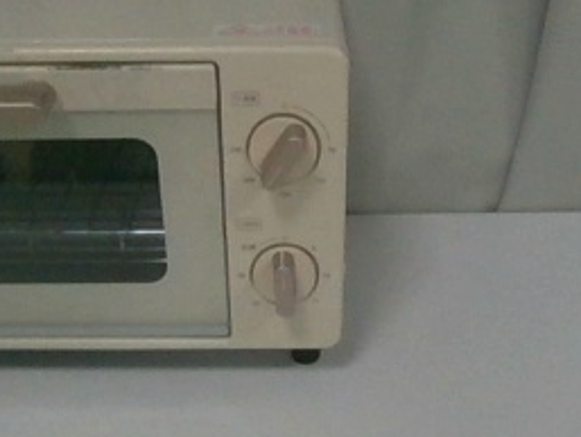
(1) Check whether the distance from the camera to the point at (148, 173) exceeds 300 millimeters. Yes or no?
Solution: Yes
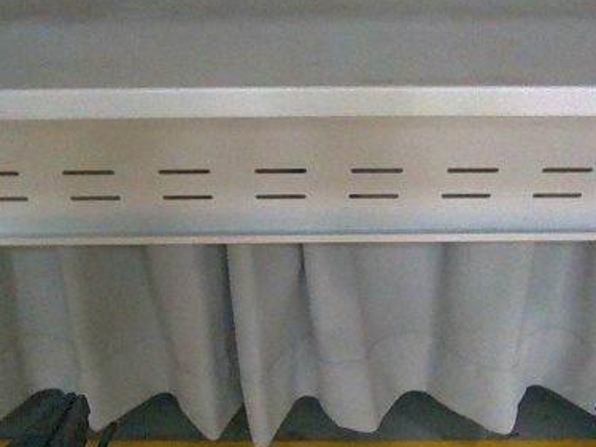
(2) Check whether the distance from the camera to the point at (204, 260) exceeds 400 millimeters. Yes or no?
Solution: Yes
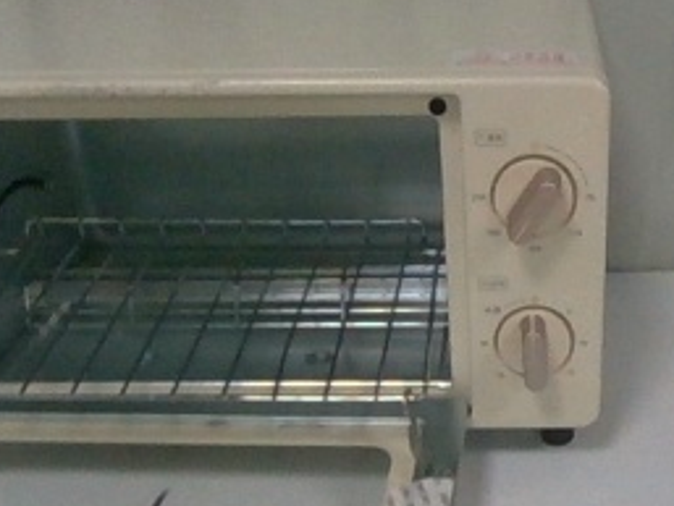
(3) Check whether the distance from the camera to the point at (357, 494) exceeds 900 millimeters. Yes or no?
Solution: No
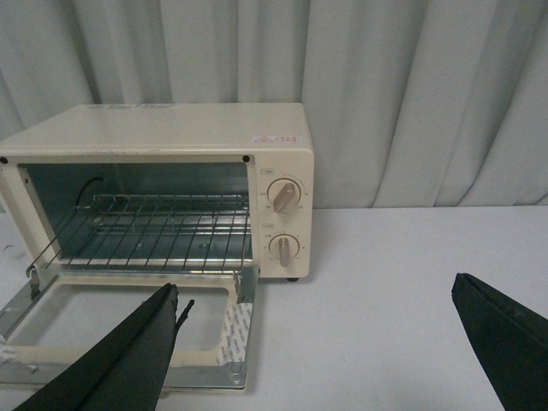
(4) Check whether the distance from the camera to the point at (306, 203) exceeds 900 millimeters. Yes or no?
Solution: No
